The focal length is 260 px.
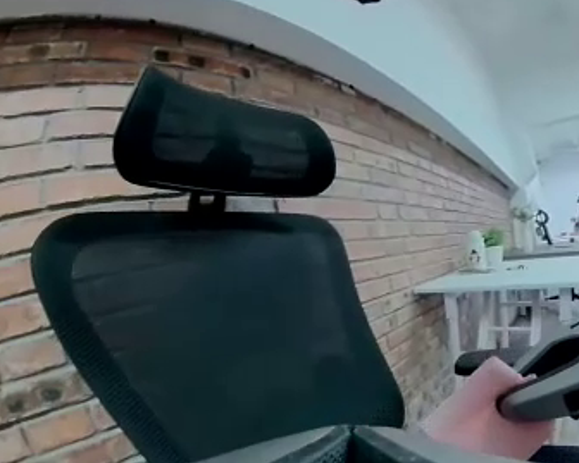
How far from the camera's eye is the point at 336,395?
368mm

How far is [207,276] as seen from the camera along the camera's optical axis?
38.2 centimetres

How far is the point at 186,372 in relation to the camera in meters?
0.278

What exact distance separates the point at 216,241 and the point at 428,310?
0.902 metres

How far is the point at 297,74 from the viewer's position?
34.82 inches

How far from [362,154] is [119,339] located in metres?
0.941

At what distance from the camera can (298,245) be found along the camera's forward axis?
1.718ft

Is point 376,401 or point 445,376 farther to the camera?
point 445,376

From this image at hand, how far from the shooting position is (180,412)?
0.795ft

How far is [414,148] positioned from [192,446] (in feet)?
4.880

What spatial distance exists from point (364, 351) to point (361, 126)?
2.921ft

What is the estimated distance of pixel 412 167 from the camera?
121.0 centimetres

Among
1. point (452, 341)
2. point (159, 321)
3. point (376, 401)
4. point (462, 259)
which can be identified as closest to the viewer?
point (159, 321)

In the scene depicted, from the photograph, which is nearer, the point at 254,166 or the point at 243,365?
the point at 243,365

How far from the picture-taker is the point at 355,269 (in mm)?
748

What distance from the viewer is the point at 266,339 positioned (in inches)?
14.63

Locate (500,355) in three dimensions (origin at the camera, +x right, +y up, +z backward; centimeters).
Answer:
(41.7, -23.2, -36.1)

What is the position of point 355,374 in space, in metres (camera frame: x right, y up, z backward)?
(0.116, -0.262, -0.414)

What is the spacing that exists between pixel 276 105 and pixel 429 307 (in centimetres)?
94.7

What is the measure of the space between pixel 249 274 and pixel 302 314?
0.379ft

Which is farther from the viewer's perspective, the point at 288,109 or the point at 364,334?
the point at 288,109

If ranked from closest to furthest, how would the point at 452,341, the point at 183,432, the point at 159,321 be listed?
1. the point at 183,432
2. the point at 159,321
3. the point at 452,341

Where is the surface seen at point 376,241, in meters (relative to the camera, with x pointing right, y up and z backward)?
(0.295, -0.028, -0.855)
